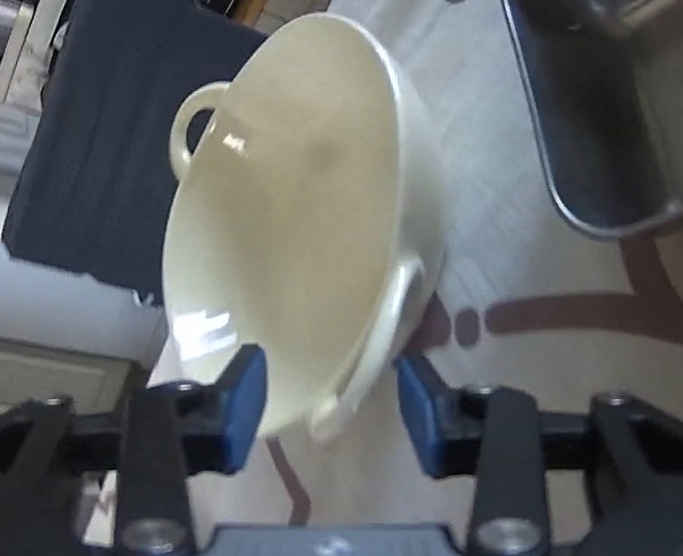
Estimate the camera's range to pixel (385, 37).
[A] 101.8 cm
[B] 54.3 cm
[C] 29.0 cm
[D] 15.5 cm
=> C
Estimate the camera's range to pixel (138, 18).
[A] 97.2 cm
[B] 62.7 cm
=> B
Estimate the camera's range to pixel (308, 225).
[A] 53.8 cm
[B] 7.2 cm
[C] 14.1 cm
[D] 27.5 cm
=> D
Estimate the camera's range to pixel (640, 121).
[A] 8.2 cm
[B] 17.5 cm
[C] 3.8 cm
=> B
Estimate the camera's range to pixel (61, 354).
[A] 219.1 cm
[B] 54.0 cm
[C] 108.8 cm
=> A
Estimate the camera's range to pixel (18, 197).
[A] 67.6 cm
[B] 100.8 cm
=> A
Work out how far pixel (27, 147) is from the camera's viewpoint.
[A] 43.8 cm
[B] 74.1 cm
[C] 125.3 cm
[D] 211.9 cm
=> D
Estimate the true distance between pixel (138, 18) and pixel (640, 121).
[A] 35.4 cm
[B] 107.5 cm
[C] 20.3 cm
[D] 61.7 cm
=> D
